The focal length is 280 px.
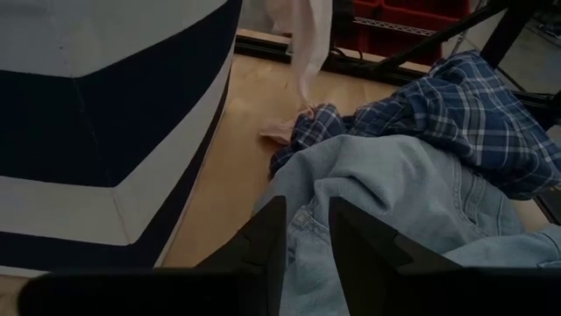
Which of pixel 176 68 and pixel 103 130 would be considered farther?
pixel 176 68

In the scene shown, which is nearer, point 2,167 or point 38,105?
point 38,105

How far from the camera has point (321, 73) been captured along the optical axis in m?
0.663

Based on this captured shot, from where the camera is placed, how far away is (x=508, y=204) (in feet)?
1.121

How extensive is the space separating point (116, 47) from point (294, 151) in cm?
25.9

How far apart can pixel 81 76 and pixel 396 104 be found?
0.352 meters

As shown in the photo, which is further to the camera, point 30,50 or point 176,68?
point 176,68

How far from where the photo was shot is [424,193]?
0.253 metres

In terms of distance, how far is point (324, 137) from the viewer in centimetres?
35.0

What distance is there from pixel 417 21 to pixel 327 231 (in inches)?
76.64

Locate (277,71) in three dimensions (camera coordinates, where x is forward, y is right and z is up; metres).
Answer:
(0.639, -0.011, 0.201)

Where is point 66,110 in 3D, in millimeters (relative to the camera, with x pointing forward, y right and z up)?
(108, -83, 20)

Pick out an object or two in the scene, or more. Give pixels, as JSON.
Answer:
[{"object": "garment", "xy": [308, 44]}]

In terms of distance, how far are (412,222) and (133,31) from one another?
0.797ft

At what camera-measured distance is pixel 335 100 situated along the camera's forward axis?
57.6 cm

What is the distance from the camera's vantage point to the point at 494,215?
333mm

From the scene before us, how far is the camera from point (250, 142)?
43.7 cm

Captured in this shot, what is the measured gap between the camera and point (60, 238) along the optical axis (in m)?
0.186
